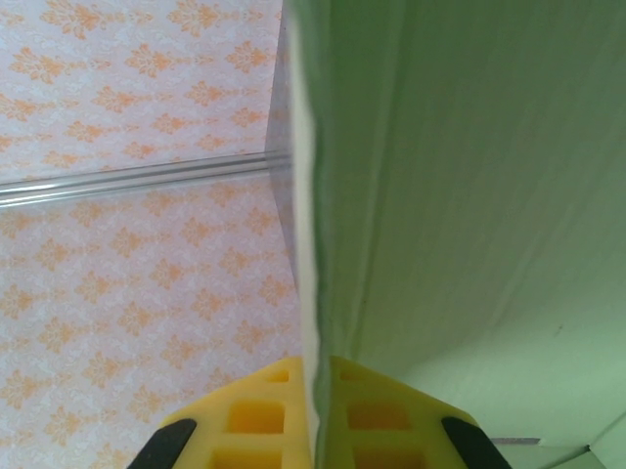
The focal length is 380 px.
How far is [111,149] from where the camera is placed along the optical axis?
2.113 feet

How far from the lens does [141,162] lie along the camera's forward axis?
2.320 ft

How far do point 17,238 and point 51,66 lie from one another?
368mm

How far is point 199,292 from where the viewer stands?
702 mm

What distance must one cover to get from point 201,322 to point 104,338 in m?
0.162

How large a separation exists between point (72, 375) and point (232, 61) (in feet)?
1.834

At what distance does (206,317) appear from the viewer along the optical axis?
69.1 cm

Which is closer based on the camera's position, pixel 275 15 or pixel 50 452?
pixel 275 15

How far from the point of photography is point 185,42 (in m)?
0.465

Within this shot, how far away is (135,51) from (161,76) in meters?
0.053

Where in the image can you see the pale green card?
[469, 195]

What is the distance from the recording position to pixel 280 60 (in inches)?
19.16

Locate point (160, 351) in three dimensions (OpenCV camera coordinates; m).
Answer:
(-0.270, 0.208, 0.659)

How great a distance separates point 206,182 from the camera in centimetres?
76.5

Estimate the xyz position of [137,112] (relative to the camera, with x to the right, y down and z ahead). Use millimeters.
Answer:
(-270, -178, 571)

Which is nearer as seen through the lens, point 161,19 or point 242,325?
point 161,19

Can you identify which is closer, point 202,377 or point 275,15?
point 275,15

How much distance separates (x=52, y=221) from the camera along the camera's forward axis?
2.259ft
